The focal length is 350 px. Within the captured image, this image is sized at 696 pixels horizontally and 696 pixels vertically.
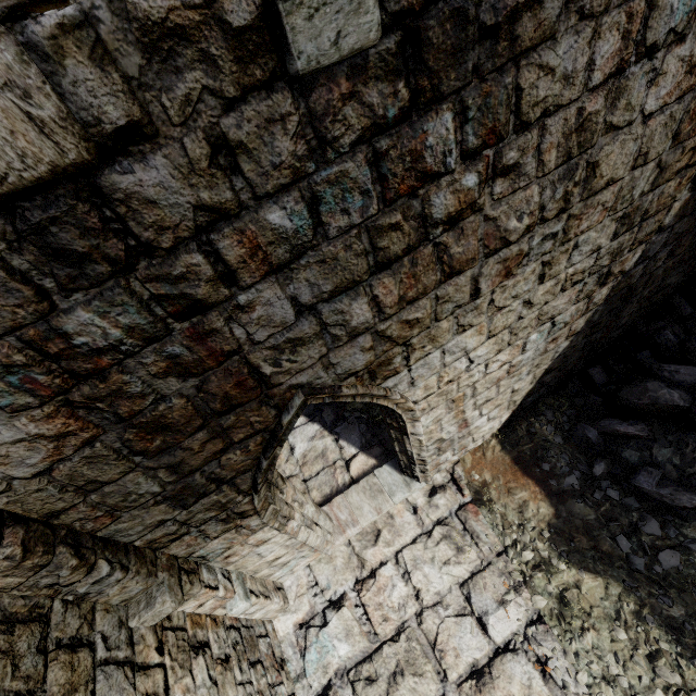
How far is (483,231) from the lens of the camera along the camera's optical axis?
2.62 meters

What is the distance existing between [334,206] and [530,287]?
8.15ft

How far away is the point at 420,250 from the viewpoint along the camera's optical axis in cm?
247

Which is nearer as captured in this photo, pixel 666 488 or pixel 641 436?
pixel 666 488

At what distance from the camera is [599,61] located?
2197mm

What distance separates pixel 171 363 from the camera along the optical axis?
2109 mm

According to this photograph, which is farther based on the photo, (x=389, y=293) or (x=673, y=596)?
(x=673, y=596)

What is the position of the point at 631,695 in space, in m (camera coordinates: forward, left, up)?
(4.21, -3.43, -4.20)

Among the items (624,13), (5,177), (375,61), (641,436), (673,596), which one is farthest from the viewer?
(641,436)

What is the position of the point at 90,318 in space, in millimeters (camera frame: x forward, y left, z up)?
(1726, 1275, 148)

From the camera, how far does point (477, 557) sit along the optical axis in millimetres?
5395

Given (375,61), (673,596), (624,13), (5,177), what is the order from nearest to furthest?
(5,177)
(375,61)
(624,13)
(673,596)

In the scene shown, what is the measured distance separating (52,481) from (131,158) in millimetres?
2089

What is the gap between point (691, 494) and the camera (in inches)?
192

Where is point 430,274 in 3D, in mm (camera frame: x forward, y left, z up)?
(2643, -623, 557)

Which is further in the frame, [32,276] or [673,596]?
[673,596]

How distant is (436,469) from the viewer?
608 centimetres

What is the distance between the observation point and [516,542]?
5379mm

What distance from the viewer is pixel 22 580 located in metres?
2.27

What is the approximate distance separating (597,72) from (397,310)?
6.49ft

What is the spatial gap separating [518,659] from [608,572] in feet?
5.65

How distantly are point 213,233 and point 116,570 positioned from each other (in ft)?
9.19

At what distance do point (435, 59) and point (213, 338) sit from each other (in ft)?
6.28
